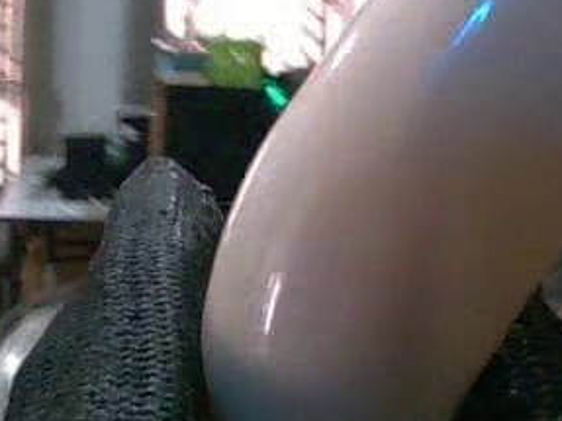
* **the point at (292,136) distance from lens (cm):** 6
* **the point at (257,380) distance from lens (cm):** 6
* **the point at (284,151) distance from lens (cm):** 6
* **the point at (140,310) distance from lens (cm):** 7
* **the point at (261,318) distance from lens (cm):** 6
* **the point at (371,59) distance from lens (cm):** 6
